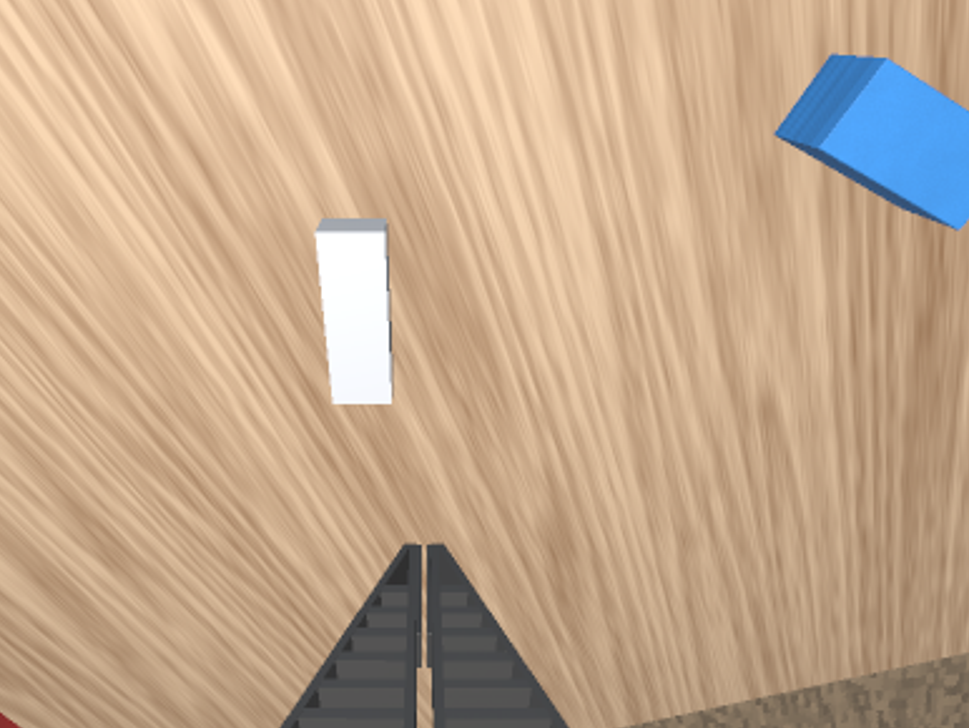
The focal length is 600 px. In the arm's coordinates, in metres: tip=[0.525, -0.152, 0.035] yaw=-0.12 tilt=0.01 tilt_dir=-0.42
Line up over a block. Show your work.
Block: pixel (357, 310)
Spot straight below the gripper: (421, 329)
Gap right in the image: about -0.022 m
Gap up in the image: about 0.016 m
Image right, in the arm's axes = (cos(yaw), sin(yaw)) = (cos(-0.12), sin(-0.12)) = (0.993, -0.120)
Image up, in the arm's axes = (-sin(yaw), cos(yaw)) = (0.120, 0.993)
Move = gap right * image right + gap up * image up = -0.022 * (0.993, -0.120) + 0.016 * (0.120, 0.993) = (-0.020, 0.019) m
Target = tip + move = (0.525, -0.152) + (-0.020, 0.019) = (0.505, -0.133) m
Distance to move = sqrt((-0.020)^2 + 0.019^2) = 0.028 m
Already lined up (within 0.02 m)? 0.028 >= 0.02, so no
